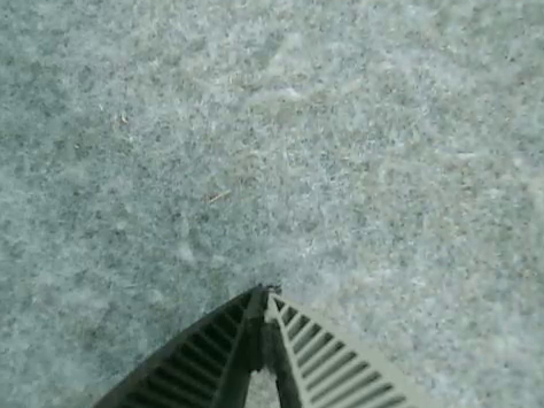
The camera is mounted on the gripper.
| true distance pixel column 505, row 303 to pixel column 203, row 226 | 0.081 m |
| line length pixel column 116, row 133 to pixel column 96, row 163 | 0.010 m |
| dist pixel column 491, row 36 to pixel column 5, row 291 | 0.147 m |
